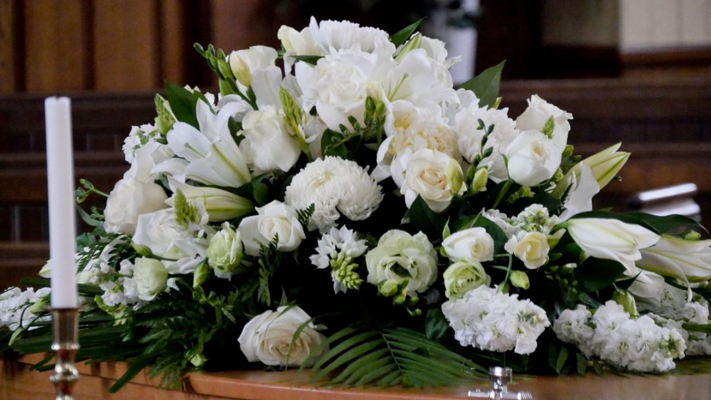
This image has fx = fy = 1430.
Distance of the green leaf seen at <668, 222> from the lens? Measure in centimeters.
202.4 cm or so.
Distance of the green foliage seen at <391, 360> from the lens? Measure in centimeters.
182.3 cm or so.
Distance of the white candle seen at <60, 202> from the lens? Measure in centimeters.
132.8 cm or so.
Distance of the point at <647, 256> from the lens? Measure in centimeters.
202.5 cm or so.
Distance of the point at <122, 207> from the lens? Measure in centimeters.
203.0 cm or so.
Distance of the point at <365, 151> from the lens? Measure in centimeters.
206.8 cm or so.
